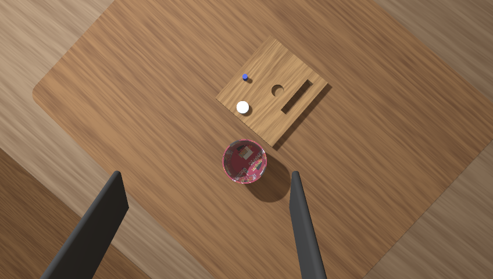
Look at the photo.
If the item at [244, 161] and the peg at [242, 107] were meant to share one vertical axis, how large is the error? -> About 0.07 m.
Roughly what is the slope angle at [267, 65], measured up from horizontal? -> About 0 degrees.
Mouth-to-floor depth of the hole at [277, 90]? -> About 0.01 m.
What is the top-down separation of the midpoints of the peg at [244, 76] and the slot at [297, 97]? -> About 0.08 m.
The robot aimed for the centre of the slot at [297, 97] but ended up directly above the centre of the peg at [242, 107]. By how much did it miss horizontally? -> About 0.08 m.
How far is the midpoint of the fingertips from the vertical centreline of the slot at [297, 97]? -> About 0.12 m.
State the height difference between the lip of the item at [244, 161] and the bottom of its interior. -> About 0.05 m.
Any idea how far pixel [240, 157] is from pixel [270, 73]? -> About 0.12 m.
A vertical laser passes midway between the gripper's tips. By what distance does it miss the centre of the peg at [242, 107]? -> About 0.08 m.
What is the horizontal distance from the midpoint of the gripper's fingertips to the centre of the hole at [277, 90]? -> About 0.11 m.
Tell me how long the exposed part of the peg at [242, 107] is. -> About 0.01 m.
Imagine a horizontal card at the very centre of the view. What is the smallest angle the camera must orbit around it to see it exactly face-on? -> About 4 degrees.
